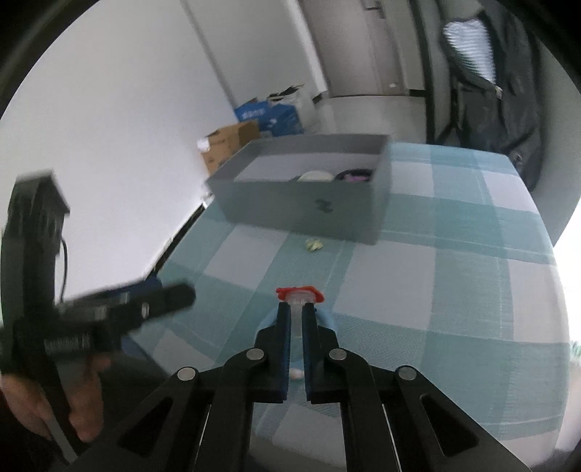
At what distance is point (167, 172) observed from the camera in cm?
87.7

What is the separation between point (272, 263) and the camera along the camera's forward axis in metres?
0.21

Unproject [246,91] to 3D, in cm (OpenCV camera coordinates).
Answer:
(-33.0, -105.2, 117.1)

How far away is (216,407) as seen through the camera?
5.0cm

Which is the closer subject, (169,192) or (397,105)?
(169,192)

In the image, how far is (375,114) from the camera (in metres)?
1.44

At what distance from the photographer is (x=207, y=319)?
18.4 cm

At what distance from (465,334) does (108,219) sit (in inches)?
42.08

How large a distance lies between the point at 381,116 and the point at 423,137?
483 mm

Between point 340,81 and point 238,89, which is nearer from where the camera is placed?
point 238,89

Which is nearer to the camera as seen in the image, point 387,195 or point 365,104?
point 387,195

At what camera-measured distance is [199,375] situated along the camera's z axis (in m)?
0.07

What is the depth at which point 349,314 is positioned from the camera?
0.15 metres

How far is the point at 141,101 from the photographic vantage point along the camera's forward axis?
63.9 cm

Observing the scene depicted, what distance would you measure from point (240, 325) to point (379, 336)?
108 mm

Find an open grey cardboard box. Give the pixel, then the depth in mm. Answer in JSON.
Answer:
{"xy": [308, 210], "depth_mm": 189}

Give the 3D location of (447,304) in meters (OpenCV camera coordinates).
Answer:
(0.109, 0.038, 0.131)

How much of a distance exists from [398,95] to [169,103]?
2112 millimetres

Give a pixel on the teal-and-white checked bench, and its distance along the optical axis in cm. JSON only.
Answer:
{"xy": [454, 276], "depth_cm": 14.2}
